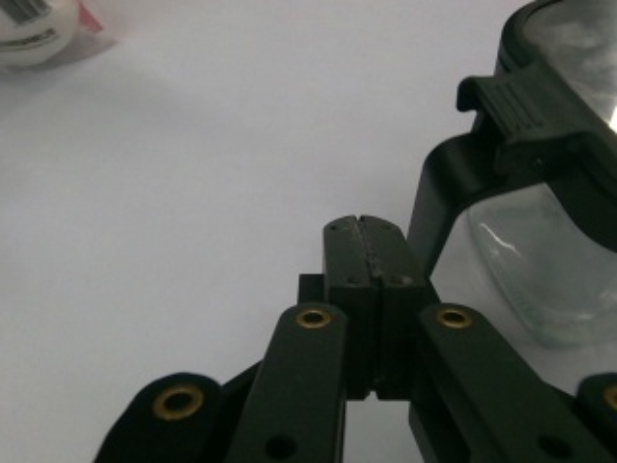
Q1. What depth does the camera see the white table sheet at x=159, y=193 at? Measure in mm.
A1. It's about 216 mm away.

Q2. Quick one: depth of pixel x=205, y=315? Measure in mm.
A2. Approximately 174 mm.

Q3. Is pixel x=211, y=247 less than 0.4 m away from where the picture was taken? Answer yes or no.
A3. Yes.

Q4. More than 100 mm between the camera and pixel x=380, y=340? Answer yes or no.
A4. No.

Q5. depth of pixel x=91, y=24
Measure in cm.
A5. Somewhere near 29.5 cm.

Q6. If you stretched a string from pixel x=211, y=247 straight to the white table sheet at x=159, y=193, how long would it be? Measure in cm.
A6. Around 4.8 cm, point to point.

